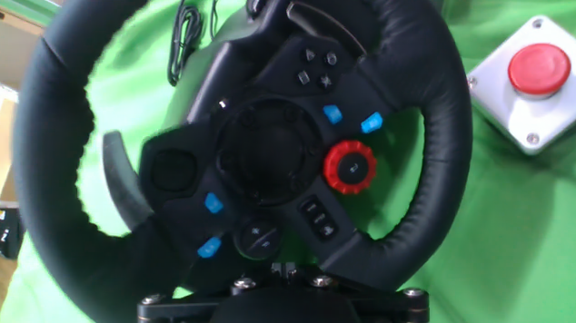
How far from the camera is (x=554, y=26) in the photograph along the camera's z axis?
28.2 cm

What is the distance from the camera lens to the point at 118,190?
0.27 meters

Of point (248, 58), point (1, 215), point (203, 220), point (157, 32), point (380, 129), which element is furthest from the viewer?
point (1, 215)

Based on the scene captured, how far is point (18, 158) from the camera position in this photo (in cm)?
20.8

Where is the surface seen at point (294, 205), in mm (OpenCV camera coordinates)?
(5, 29, 274)

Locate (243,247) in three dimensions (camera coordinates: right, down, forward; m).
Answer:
(-0.029, 0.056, 0.268)

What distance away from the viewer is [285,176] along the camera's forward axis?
10.54 inches

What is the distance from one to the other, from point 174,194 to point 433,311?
0.812 ft

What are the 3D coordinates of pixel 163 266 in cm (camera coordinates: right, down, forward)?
(-7.4, 6.2, 24.5)

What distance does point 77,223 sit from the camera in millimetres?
225

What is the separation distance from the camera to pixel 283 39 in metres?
0.31

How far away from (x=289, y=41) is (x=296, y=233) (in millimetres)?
126

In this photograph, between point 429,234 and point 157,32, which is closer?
point 429,234

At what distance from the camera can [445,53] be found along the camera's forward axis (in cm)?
26.0

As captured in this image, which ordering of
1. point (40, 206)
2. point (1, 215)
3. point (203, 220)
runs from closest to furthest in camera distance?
point (40, 206) → point (203, 220) → point (1, 215)

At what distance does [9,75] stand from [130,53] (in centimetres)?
154.9

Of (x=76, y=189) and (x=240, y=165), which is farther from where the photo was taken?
(x=240, y=165)

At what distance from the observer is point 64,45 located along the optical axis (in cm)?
20.4

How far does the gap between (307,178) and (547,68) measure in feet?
0.54

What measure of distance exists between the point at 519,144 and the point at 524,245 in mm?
93

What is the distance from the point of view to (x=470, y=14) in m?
0.37

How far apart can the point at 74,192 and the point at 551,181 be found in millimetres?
341
